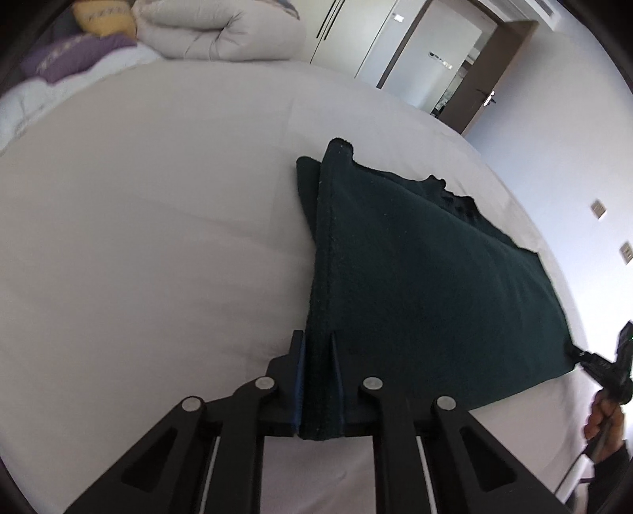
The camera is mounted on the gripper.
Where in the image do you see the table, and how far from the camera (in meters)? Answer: I can't spot any table.
dist the surface at (136, 258) to the white sheet at (158, 257)? Answer: 0.02 metres.
